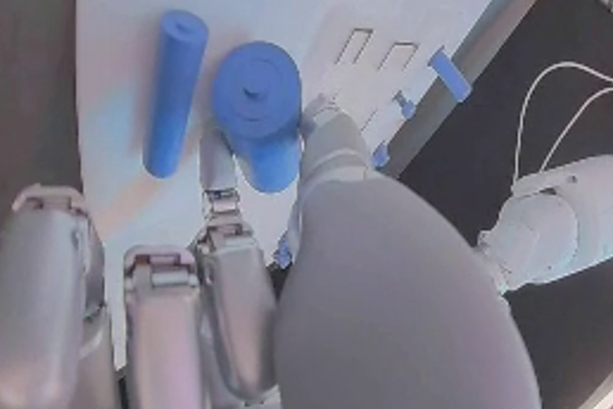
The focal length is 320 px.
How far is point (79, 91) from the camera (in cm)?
8.0
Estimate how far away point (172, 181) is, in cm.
14.7
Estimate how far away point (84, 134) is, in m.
0.09
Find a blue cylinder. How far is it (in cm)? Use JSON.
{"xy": [172, 86], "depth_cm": 8.9}
